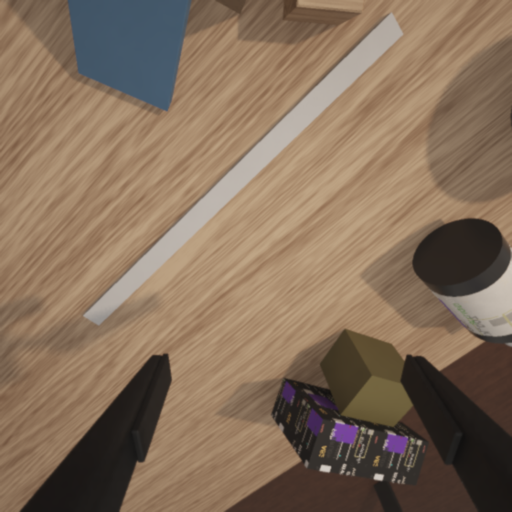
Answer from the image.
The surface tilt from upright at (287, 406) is 0 deg.
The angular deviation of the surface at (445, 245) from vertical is 0 deg.
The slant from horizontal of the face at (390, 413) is 0 deg.
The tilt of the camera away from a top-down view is 28 deg.
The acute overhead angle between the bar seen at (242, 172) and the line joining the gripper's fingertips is 42 deg.
